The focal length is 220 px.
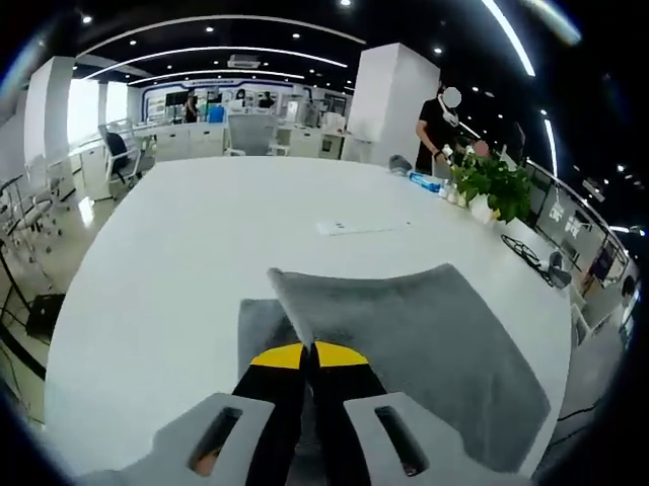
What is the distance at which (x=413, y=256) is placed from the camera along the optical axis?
37.9cm

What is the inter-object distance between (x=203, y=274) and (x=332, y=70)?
21.911 ft

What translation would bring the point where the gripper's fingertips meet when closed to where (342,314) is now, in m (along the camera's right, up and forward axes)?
(0.027, -0.024, 0.105)

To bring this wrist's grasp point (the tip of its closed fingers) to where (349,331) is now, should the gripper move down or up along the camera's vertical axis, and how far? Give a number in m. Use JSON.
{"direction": "down", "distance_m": 0.038}

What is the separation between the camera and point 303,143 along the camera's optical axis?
261.4 centimetres

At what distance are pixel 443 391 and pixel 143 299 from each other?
35.6 centimetres

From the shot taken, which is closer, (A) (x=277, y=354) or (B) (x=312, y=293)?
(A) (x=277, y=354)

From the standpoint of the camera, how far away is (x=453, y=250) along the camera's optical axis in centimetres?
43.8

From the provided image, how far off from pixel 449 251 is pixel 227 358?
47.3 centimetres

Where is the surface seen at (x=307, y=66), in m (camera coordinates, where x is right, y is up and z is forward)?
(-0.352, 5.066, 4.438)

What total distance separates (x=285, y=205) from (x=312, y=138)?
2545mm

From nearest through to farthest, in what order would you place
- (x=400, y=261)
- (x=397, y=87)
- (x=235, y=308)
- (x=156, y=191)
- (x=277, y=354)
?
(x=277, y=354), (x=235, y=308), (x=400, y=261), (x=156, y=191), (x=397, y=87)

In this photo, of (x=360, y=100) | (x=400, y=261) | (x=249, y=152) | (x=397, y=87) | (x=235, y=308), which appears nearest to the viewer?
(x=235, y=308)

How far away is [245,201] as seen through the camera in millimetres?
443

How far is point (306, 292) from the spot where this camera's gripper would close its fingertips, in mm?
120

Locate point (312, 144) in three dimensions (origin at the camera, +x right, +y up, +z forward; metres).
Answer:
(-0.101, 1.381, 2.660)

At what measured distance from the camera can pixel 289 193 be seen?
1.692 feet

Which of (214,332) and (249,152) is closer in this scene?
(214,332)

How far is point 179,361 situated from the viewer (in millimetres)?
150

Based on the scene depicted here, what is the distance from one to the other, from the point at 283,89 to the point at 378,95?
3.184 metres

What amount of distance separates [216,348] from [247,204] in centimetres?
32.7

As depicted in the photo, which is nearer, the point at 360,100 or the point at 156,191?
the point at 156,191

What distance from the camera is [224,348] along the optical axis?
177 millimetres

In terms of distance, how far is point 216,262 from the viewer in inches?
10.78

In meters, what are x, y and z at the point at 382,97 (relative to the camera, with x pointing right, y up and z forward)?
(1.087, 2.605, 2.975)

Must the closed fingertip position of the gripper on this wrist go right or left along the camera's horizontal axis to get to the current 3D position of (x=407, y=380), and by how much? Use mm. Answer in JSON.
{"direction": "right", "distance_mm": 89}

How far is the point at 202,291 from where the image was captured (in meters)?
0.228
